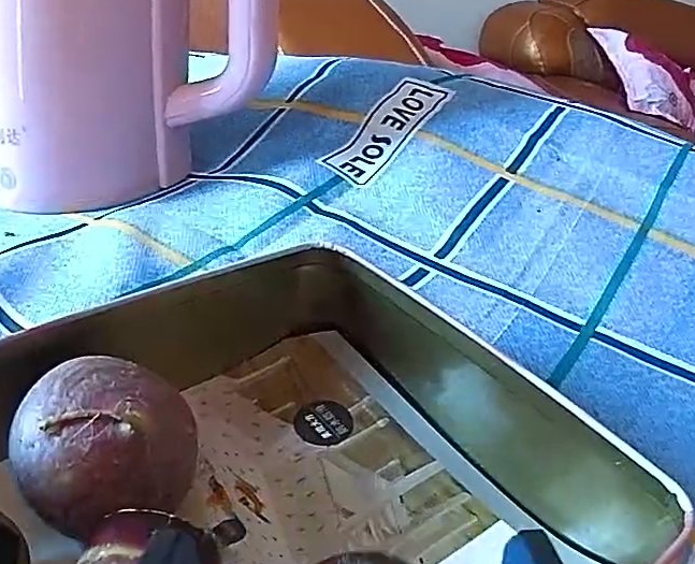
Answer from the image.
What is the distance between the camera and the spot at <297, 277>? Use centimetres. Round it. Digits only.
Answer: 22
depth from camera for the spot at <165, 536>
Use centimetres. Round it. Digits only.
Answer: 11
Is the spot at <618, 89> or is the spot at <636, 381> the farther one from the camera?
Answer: spot at <618, 89>
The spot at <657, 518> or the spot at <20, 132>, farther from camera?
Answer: spot at <20, 132>
